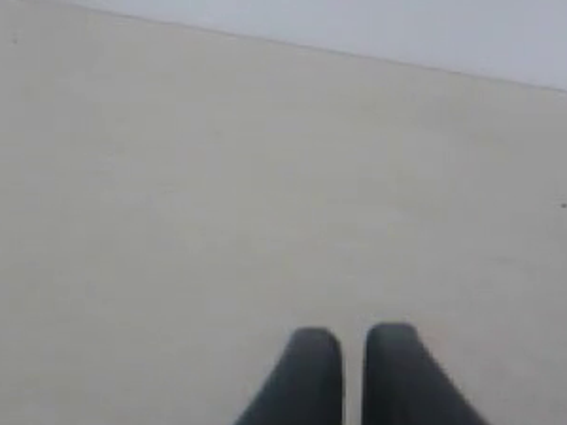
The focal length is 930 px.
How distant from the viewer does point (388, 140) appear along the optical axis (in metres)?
0.583

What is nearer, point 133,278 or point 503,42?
point 133,278

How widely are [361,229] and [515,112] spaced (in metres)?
0.195

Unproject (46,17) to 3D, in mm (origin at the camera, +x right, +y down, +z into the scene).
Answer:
(-177, -147, 712)

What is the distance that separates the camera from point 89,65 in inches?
25.46

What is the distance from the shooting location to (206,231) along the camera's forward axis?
0.486 meters

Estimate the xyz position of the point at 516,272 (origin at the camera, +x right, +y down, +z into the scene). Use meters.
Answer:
(0.120, 0.031, 0.471)

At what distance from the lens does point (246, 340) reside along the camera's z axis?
415 mm

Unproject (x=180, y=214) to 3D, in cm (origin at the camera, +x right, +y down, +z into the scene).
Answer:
(-5.4, 0.1, 49.8)

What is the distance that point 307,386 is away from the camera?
0.097 m

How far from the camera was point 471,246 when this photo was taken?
1.603 ft

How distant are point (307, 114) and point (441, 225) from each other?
145mm

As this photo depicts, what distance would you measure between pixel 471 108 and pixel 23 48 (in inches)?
12.37

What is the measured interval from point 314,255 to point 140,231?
90 mm

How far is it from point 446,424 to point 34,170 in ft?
1.523

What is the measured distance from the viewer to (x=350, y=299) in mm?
444

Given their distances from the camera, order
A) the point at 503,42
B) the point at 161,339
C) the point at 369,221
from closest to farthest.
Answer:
the point at 161,339, the point at 369,221, the point at 503,42

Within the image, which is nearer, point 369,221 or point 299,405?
point 299,405

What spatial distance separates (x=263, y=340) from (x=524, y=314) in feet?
0.417

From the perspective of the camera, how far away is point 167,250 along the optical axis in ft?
1.539

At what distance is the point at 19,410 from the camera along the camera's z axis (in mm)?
374

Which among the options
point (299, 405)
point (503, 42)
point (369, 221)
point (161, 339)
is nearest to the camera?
point (299, 405)
